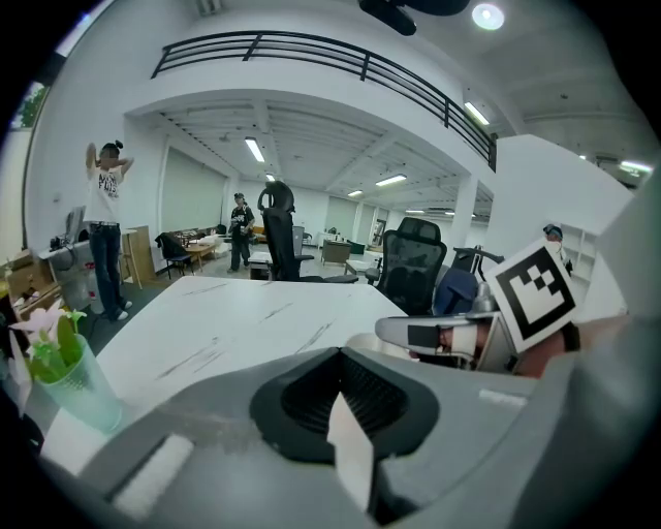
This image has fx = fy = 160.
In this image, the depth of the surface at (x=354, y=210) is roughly 4.78 m.
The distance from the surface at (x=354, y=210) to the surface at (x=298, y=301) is 4.81 m.
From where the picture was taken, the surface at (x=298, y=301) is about 0.44 m away.
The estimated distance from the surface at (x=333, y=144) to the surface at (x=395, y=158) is 1.24 m.
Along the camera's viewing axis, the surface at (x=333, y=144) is 2.52 m out.
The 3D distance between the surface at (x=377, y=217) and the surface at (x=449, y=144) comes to 3.06 m.
